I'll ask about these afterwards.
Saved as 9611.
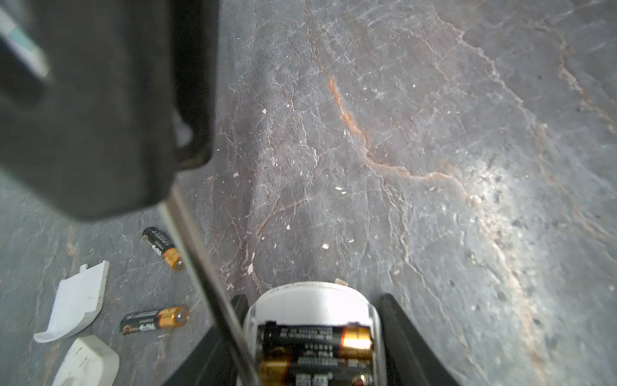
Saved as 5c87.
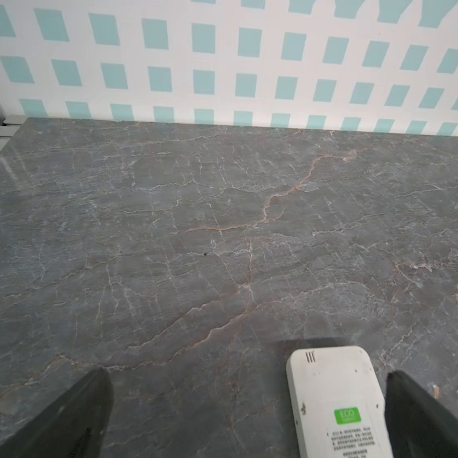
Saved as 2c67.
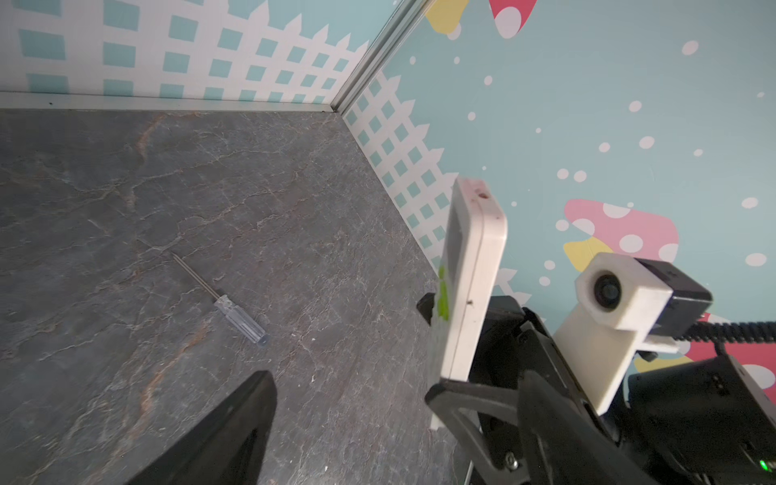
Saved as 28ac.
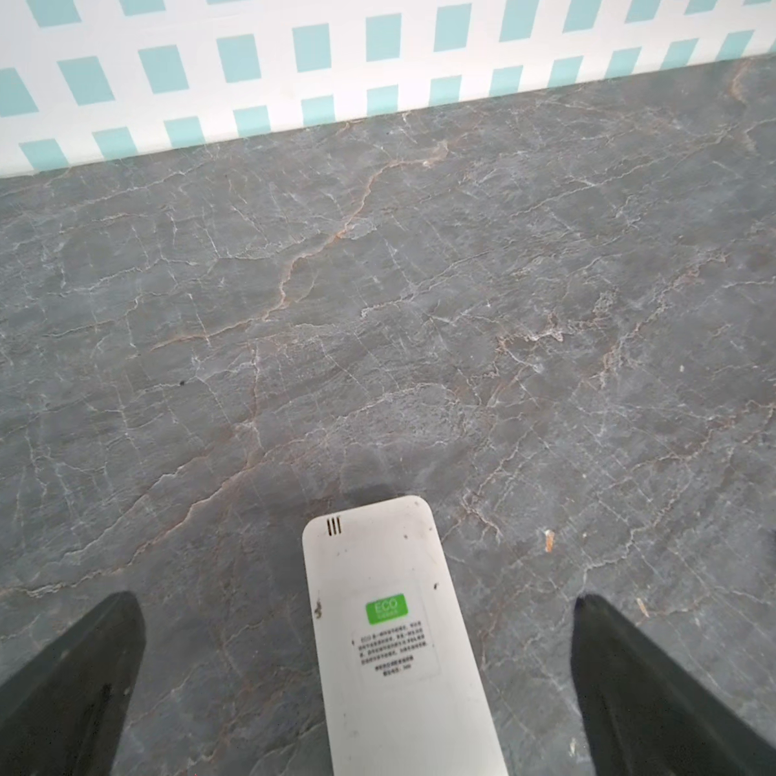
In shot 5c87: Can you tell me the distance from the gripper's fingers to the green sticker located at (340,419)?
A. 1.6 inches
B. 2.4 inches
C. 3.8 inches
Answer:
C
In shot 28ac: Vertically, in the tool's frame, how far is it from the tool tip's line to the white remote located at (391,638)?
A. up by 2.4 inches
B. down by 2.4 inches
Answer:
B
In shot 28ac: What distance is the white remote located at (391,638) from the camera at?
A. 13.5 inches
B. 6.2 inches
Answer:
B
